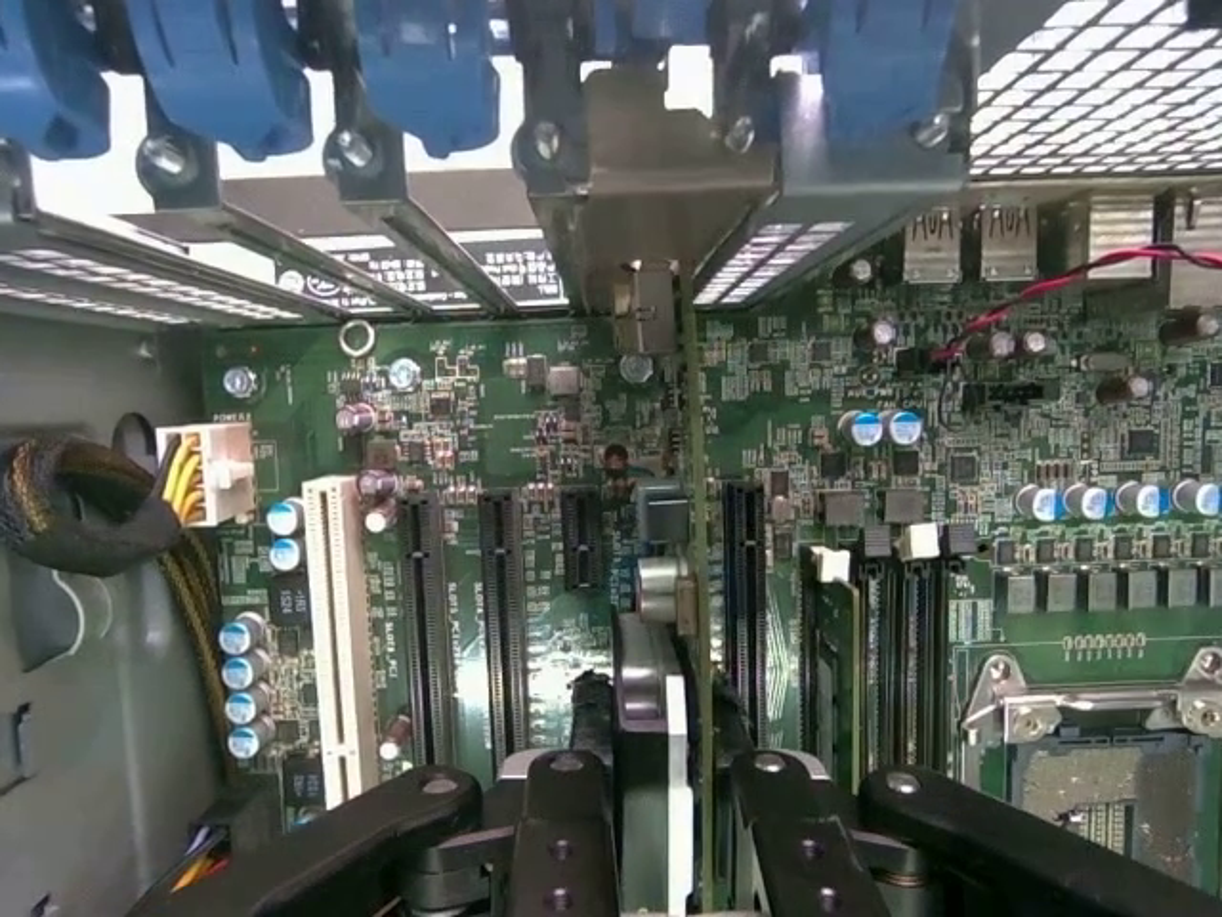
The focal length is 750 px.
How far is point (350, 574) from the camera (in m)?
0.183
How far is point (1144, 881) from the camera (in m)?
0.078
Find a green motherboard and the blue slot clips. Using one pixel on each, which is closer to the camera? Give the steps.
Green motherboard: pixel (516, 440), depth ≈ 19.1 cm
Blue slot clips: pixel (411, 77), depth ≈ 6.8 cm
Compare the depths: 6.8 < 19.1
Closer: blue slot clips
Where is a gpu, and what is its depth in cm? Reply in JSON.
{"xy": [653, 707], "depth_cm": 11.8}
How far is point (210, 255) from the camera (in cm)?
11.1
